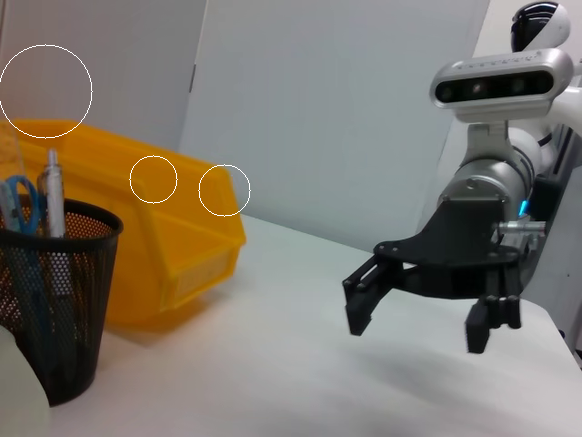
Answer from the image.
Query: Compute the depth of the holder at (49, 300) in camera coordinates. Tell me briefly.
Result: Roughly 30.8 cm from the viewpoint.
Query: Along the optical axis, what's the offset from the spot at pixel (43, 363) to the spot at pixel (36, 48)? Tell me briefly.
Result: 22.2 cm more distance.
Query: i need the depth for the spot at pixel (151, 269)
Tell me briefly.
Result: It's 40.5 cm away.
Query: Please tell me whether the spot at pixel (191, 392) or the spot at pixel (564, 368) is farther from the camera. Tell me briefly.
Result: I'd go with the spot at pixel (564, 368).
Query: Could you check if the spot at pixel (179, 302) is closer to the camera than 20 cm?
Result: No
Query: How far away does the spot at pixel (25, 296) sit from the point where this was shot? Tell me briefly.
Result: The depth is 30.3 cm.
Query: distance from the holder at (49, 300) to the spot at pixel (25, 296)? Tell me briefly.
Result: Around 1.3 cm, point to point.
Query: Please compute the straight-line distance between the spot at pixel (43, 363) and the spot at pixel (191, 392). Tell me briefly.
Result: ~10.0 cm
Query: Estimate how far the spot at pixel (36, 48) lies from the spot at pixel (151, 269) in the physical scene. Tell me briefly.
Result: The distance is about 28.1 cm.
